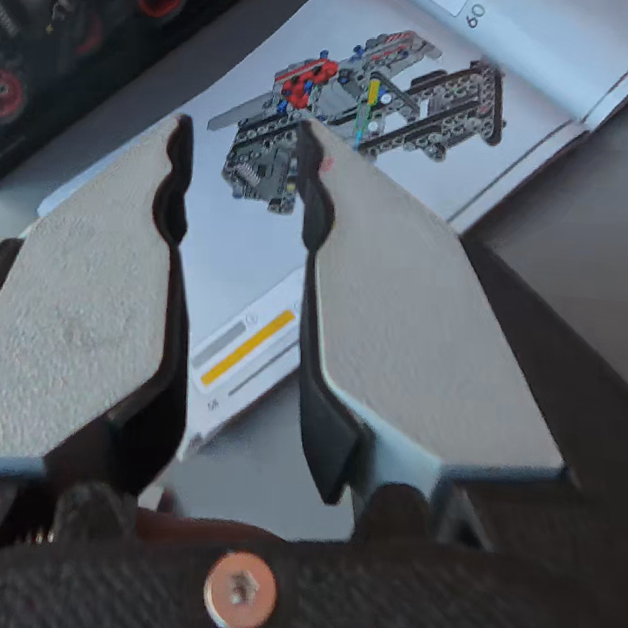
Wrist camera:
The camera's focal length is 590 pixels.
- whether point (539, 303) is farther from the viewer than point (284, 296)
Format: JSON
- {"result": false}
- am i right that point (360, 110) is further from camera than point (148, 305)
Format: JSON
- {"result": true}
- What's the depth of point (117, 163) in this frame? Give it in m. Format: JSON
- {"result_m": 0.106}
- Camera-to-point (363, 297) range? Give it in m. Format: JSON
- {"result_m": 0.087}
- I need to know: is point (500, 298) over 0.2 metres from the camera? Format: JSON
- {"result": false}
